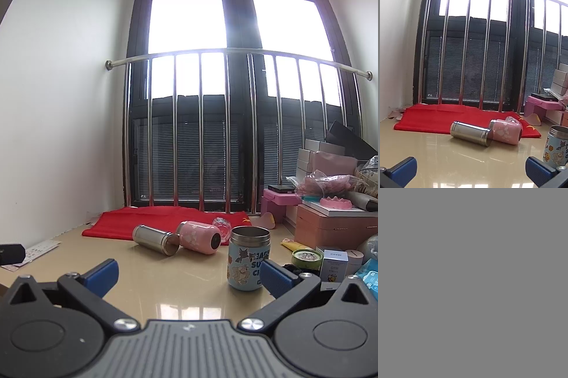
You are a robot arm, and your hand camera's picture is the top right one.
Input: teleop here, will the steel cup seen at 471,133 fit between the pads at 3.4 centimeters open? Reply YES or NO.
Output: NO
Input: distance the blue cartoon cup seen at 559,147 and the pink cup seen at 505,131
I need it in centimeters. A rough figure will do.
Output: roughly 22 centimeters
Input: What's your best estimate of how long the steel cup seen at 471,133 is? I need it in centimeters. A rough figure will do.
Output: I'd guess 16 centimeters.
Input: Can you tell how far the blue cartoon cup seen at 559,147 is from the camera? I need it in centimeters. A rough figure will do.
Output: Its depth is about 44 centimeters.
